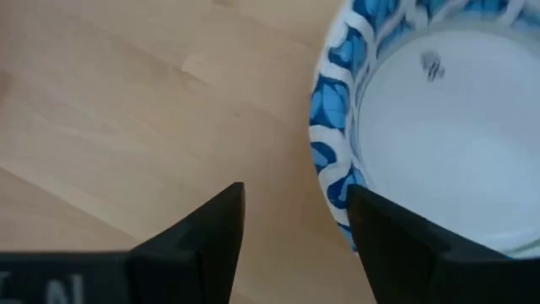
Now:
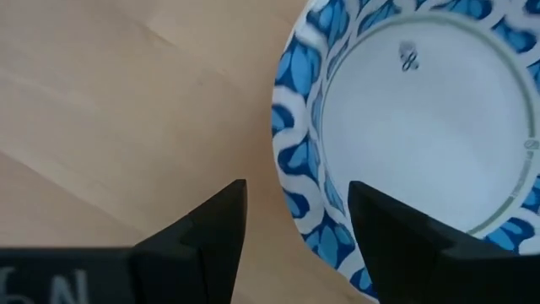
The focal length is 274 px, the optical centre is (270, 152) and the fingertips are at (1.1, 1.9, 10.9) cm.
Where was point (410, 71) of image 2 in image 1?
[437, 80]
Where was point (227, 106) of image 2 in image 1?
[265, 136]
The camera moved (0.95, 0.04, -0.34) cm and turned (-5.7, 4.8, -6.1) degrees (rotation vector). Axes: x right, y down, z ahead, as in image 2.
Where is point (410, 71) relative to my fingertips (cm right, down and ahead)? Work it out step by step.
Same point in image 1: (437, 80)
Lens distortion: small
Without the rotation = (437, 80) rotated by (5.7, -4.8, 6.1) degrees = (419, 71)
Disparity in x = 419 − 410 = 9 px, too small to triangulate
Depth by eye ≈ 14.1 cm
Right of the camera = (x − centre x) × depth ÷ focal length = (410 − 270) × 14.1 ÷ 274 = 7.2 cm
Down from the camera = (y − centre y) × depth ÷ focal length = (71 − 152) × 14.1 ÷ 274 = -4.2 cm
Offset = (right, down, depth) − fingertips = (7.2, -4.2, 14.1) − (1.1, 1.9, 10.9) = (6.1, -6.1, 3.2) cm
Between the fingers? no
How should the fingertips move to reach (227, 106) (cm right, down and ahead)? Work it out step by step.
Same point in image 1: (265, 136)
Lens distortion: small
Without the rotation = (265, 136) rotated by (5.7, -4.8, 6.1) degrees = (245, 107)
Disparity in x = 245 − 227 = 18 px
Pixels from centre = 245 − 270 = -25 px
Depth = (focal length × move right − pixels from centre × move ahead) ÷ disparity = (274 × 0.95 − (-25) × (-0.34)) ÷ 18 = (260.3 − 8.5) ÷ 18 = 251.8 ÷ 18 = 14.0 cm
Right of the camera = (x − centre x) × depth ÷ focal length = (227 − 270) × 14.0 ÷ 274 = -2.2 cm
Down from the camera = (y − centre y) × depth ÷ focal length = (106 − 152) × 14.0 ÷ 274 = -2.4 cm
Offset = (right, down, depth) − fingertips = (-2.2, -2.4, 14.0) − (1.1, 1.9, 10.9) = (-3.3, -4.3, 3.1) cm
Between the fingers? no
